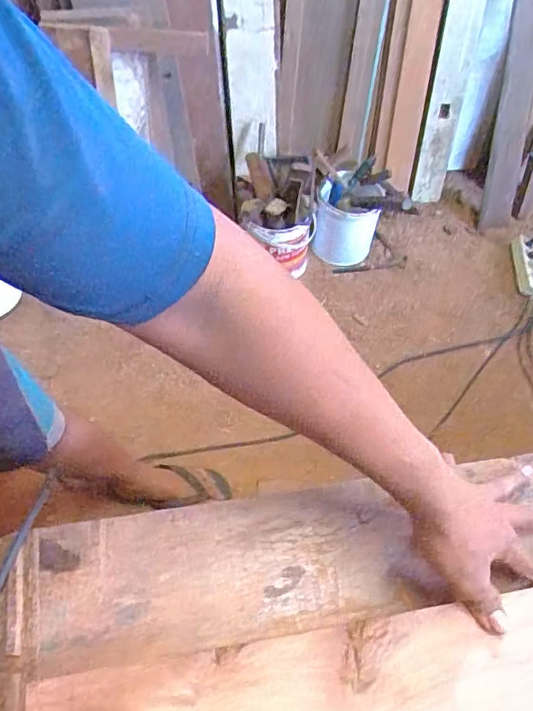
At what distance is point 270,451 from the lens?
1266 mm

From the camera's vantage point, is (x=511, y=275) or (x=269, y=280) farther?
(x=511, y=275)

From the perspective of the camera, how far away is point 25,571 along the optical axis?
0.472 m

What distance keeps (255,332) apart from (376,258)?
4.405 ft

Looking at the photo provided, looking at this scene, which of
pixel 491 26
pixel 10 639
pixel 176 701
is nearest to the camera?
pixel 176 701

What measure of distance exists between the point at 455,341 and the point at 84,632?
123.2 cm

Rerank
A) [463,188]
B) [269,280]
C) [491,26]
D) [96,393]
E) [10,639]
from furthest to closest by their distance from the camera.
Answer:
[463,188] > [491,26] > [96,393] > [10,639] > [269,280]

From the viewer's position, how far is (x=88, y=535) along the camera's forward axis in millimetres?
486

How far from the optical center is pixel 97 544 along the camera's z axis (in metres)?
0.484

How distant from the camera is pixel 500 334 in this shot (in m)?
1.475

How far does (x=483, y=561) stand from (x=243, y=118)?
1.309 metres

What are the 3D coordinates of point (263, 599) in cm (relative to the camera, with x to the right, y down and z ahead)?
(-0.3, 21.1, 47.6)

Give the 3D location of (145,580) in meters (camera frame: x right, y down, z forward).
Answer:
(-0.104, 0.195, 0.477)

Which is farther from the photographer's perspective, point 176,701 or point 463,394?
point 463,394

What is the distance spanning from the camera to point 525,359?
142.5 centimetres

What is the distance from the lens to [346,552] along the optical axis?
19.70 inches

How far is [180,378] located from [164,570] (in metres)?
0.858

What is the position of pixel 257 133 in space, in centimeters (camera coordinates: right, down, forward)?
(-2.3, -58.5, 145.0)

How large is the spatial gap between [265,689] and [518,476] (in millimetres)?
301

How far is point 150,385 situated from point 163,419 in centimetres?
8.9

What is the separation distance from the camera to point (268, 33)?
1.218 metres

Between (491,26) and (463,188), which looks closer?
(491,26)

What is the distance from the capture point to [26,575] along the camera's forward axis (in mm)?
471
